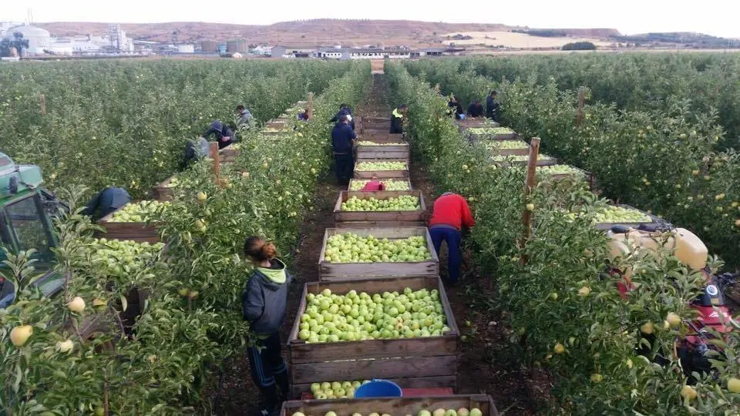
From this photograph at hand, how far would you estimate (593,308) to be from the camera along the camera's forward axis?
393 cm

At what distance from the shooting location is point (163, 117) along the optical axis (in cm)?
1522

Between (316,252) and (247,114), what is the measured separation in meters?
6.76

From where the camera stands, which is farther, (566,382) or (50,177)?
(50,177)

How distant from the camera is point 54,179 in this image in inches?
364

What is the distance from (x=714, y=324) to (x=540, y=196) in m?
2.14

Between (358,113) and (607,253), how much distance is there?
27497 mm

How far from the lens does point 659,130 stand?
369 inches

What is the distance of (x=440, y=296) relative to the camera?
6.22 metres

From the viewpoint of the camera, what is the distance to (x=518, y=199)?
628 cm

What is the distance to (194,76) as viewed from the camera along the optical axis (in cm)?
3978

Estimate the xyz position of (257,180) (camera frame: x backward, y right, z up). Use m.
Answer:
(-6.83, -1.49, 0.36)

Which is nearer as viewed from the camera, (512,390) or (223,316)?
(223,316)

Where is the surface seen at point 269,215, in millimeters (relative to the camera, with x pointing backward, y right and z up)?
(-7098, -1378, -100)

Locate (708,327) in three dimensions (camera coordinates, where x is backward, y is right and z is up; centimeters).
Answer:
(-277, 181, -64)

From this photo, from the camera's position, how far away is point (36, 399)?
263cm

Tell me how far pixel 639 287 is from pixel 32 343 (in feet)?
11.9

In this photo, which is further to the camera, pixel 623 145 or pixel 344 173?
pixel 344 173

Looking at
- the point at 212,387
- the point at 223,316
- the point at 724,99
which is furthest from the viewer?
the point at 724,99

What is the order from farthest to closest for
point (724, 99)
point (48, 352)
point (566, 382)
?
point (724, 99) > point (566, 382) > point (48, 352)

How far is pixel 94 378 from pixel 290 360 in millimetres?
2281

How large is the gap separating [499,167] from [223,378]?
476cm

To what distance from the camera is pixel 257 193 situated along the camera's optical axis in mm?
6871
